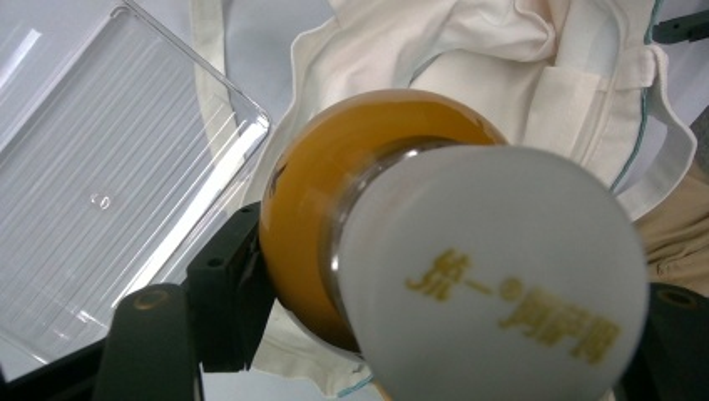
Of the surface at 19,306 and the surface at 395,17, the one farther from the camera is the surface at 19,306.
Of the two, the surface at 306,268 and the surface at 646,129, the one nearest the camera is the surface at 306,268.
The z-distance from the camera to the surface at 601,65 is 23.9 centimeters.
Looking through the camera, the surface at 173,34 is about 26.6 centimeters away.
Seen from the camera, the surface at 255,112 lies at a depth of 28.0 centimeters.
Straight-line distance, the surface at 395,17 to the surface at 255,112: 12.6 centimeters.
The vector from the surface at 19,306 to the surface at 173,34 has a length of 23.7 centimeters.
